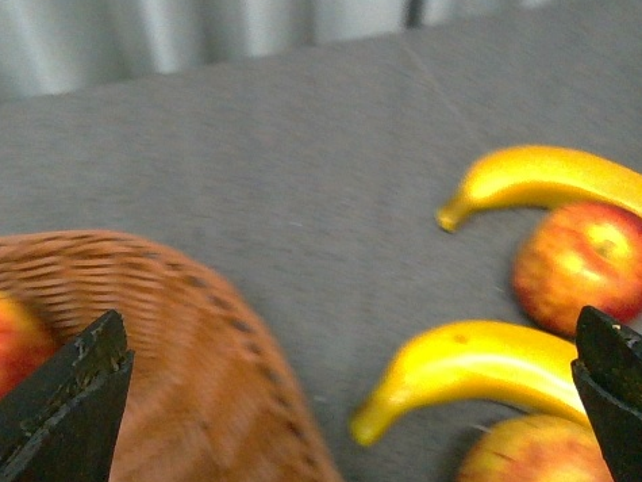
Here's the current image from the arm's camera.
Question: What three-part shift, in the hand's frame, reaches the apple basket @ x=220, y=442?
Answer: Left by 0.041 meters / down by 0.149 meters / forward by 0.081 meters.

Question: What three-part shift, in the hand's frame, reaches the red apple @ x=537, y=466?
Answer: Right by 0.085 meters / down by 0.120 meters / forward by 0.049 meters.

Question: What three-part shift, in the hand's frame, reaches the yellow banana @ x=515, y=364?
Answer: Right by 0.100 meters / down by 0.129 meters / forward by 0.109 meters.

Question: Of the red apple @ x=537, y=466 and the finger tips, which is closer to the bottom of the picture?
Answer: The red apple @ x=537, y=466.

